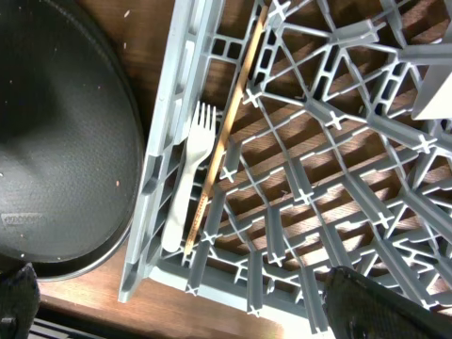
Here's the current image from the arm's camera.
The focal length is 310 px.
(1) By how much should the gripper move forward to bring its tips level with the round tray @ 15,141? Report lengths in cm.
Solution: 26.0 centimetres
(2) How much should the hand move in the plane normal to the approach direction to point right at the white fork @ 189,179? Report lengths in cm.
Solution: Right 0.6 centimetres / down 5.8 centimetres
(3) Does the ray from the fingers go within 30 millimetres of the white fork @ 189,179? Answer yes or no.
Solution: No
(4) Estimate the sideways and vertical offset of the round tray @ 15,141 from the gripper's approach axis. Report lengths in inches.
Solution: Left 7.7 inches / down 1.8 inches
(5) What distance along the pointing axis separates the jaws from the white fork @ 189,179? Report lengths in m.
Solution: 0.188 metres
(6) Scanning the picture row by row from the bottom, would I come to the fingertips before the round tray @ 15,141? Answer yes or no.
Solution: Yes
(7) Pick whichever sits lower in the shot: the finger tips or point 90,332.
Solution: Point 90,332
